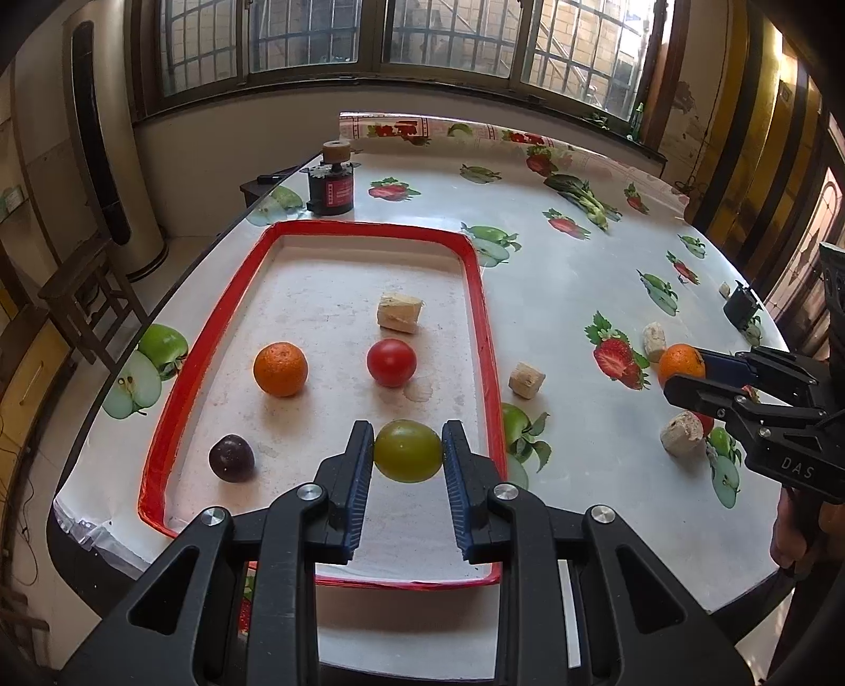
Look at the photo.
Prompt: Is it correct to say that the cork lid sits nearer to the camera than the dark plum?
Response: no

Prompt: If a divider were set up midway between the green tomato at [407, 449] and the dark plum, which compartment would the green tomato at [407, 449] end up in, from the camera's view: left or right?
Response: right

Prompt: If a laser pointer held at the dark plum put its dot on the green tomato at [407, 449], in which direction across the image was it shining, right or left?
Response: right

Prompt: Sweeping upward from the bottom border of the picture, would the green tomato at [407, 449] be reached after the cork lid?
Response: no

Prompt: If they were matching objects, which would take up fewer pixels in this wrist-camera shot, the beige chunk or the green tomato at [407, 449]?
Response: the beige chunk

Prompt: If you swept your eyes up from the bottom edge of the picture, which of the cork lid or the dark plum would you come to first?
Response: the dark plum

